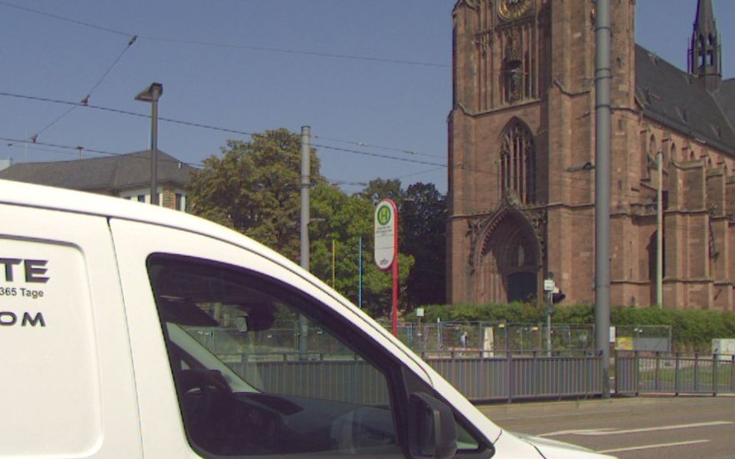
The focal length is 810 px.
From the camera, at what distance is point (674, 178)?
77.5m

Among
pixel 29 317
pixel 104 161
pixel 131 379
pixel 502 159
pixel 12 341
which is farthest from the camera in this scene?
pixel 502 159

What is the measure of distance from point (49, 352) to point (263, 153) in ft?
234

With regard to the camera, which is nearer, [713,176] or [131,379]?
[131,379]

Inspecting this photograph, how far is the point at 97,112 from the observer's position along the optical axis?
6.32 ft

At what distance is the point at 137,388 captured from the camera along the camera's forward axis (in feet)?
9.69

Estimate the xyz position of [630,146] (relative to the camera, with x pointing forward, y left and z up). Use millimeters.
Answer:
(79596, -22916, 6867)

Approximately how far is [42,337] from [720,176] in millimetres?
90139

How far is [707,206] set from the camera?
80.7m

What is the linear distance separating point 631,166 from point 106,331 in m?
81.1

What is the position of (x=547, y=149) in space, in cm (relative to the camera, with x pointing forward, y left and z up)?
(7150, -1423, 607)

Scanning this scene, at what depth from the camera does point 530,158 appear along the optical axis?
74244 mm

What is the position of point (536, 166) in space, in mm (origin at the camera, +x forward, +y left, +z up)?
(73656, -13805, 4935)

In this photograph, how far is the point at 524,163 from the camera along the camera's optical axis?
2963 inches

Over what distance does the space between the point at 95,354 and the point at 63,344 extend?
0.08 metres

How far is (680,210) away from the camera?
7644cm

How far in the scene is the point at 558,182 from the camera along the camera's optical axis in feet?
233

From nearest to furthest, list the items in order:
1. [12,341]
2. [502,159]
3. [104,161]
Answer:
[12,341] → [104,161] → [502,159]

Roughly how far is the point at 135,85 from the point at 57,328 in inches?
25.4

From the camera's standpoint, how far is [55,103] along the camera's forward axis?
194 centimetres

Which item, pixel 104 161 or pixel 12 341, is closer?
pixel 12 341

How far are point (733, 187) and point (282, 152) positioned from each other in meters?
43.2
